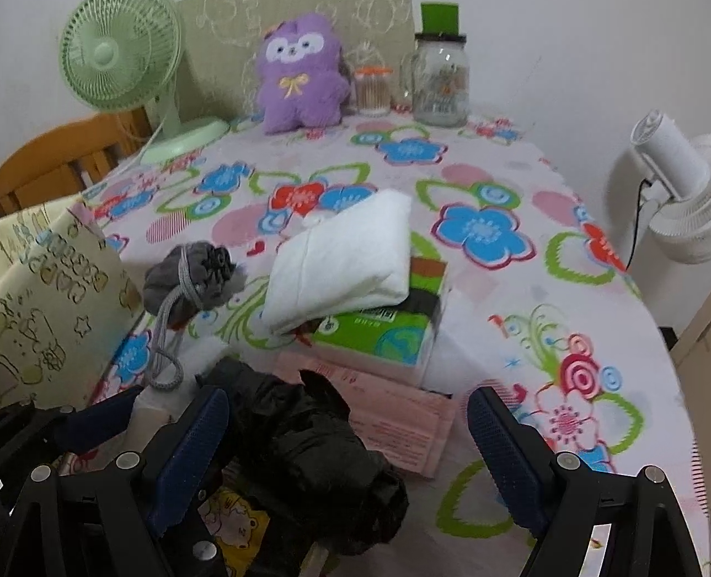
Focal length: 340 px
Looking at this photo, what's the depth of the point at x=496, y=178?
a) 32.0 cm b) 62.0 cm c) 120.1 cm
-> a
how much deeper in the frame is the point at x=84, y=176 than the point at x=240, y=232
a) 39.8 cm b) 56.7 cm
-> a
What's the range from the camera to the point at x=260, y=139?
a) 173.8 cm b) 71.7 cm c) 46.1 cm d) 111.7 cm
-> c
Let me know the depth of the point at x=363, y=302.
a) 9.1 cm b) 15.8 cm
-> b
How far is the point at x=115, y=341 from me, looking through this camera?
a) 9.3 cm b) 18.5 cm
-> b
In three-dimensional space, how far apart are the point at x=240, y=232 and the point at x=496, y=178?
a) 12.4 cm b) 6.0 cm c) 53.6 cm d) 25.8 cm
-> d
Tell me how far into the scene the point at x=572, y=310 sits, measured from the camera.
a) 18.8 cm b) 9.0 cm
-> a
How long would a straight line from the point at x=84, y=176 to the point at x=572, y=310 be?
a) 105.6 cm b) 36.3 cm c) 61.9 cm d) 21.3 cm
-> a
